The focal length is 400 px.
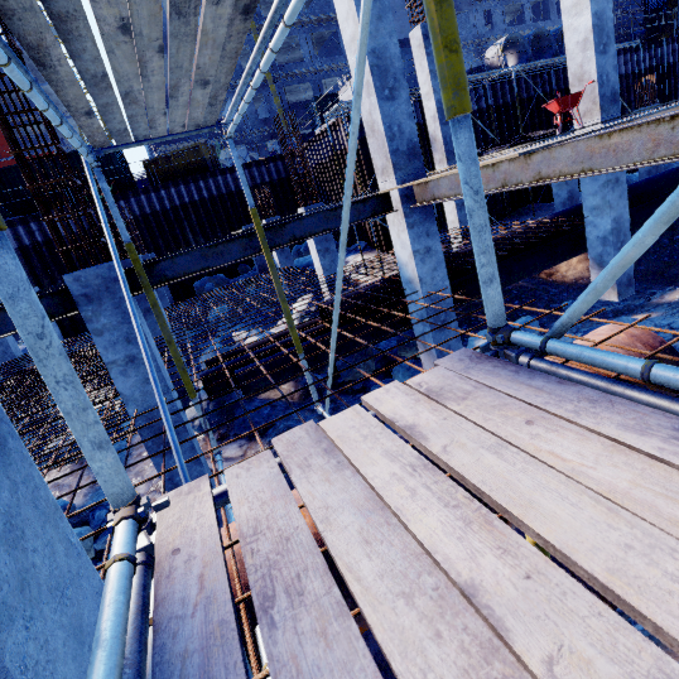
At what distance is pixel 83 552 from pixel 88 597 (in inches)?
6.4

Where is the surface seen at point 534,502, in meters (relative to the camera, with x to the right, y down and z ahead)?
(0.44, 0.36, 0.93)

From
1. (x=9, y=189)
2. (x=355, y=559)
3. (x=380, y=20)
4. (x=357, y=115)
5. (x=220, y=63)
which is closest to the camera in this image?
(x=355, y=559)

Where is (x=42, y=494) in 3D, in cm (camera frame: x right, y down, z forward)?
(-105, 54, 146)

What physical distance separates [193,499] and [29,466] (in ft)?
2.10

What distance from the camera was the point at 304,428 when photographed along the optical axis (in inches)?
60.1

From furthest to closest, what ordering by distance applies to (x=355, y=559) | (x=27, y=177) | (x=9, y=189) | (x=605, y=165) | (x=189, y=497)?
(x=9, y=189) → (x=27, y=177) → (x=605, y=165) → (x=189, y=497) → (x=355, y=559)

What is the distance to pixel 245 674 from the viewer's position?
30.7 inches

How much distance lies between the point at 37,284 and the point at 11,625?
2309cm

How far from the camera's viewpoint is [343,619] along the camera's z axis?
2.67 feet

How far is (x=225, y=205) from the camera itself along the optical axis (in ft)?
71.7

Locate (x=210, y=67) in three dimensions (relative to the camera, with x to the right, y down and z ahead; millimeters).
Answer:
(-991, -2094, 2981)

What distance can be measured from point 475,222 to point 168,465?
19.4ft

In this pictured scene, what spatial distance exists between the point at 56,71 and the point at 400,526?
3.17 metres

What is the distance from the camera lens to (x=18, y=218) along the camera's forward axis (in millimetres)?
18530

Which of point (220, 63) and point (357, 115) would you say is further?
point (220, 63)

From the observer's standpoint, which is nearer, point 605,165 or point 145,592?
point 145,592

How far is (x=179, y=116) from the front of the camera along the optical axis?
3.98m

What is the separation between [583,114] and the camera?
8226 millimetres

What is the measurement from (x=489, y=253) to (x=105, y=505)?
9.01 m

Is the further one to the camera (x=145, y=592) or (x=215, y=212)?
(x=215, y=212)

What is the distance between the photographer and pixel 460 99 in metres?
1.38

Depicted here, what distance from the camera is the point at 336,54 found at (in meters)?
39.3
